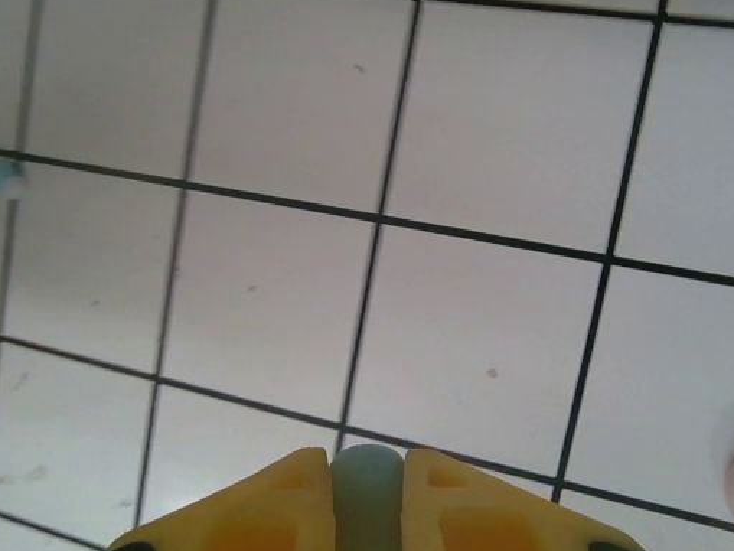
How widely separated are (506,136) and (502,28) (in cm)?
4.6

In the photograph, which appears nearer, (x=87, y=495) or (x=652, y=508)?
(x=652, y=508)

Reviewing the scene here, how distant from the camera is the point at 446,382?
25.9 centimetres

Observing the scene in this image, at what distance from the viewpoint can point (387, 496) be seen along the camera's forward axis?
0.084 m

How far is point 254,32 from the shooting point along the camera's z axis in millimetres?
267

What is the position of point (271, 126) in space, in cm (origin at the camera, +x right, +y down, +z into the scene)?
(-4.5, -7.1, 26.8)

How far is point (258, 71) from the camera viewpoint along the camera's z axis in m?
0.268

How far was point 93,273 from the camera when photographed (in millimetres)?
293

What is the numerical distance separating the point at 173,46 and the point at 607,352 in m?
0.247

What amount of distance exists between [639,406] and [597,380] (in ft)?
0.065

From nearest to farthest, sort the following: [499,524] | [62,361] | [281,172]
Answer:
[499,524] < [281,172] < [62,361]

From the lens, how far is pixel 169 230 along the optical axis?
0.928 feet

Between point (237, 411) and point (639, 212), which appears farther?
point (237, 411)

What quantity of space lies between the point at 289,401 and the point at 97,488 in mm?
122

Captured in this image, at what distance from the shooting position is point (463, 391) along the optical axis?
0.257m

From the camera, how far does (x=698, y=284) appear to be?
23.5 cm

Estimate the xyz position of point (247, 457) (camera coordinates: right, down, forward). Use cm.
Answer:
(-5.9, 9.0, 28.1)
